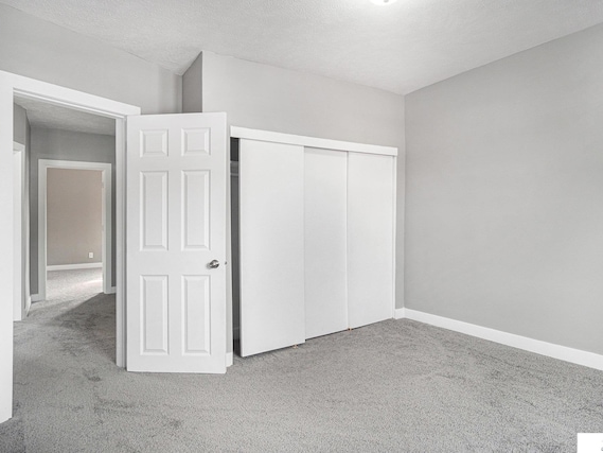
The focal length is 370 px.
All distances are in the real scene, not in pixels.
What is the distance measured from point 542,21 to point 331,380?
3.12 metres

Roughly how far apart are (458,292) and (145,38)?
369cm

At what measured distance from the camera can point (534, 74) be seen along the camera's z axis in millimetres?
3155

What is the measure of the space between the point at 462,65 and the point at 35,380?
178 inches

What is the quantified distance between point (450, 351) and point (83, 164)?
597 centimetres

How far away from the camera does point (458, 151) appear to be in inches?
150

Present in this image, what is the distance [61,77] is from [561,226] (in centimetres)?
406

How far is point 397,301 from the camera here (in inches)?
173

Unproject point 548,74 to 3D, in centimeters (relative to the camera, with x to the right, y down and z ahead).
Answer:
(210, -129, 307)

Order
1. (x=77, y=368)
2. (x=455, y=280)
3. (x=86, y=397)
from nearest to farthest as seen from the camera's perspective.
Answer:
(x=86, y=397)
(x=77, y=368)
(x=455, y=280)

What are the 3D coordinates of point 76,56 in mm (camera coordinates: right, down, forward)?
(-1674, -1267, 2827)

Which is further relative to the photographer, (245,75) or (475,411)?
(245,75)

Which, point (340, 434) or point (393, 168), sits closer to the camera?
point (340, 434)

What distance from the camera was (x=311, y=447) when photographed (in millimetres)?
1968

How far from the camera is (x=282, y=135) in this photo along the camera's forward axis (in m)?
3.43

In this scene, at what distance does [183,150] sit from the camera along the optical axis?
2956mm

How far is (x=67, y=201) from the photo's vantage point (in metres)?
8.30

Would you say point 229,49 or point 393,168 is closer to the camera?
point 229,49

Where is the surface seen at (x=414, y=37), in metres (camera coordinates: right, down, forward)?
(0.92, -1.52, 2.95)

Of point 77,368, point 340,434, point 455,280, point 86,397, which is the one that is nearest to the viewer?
point 340,434

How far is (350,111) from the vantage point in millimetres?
3963

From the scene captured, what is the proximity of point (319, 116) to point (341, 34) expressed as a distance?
933 mm

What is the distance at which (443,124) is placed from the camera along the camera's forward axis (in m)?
3.95
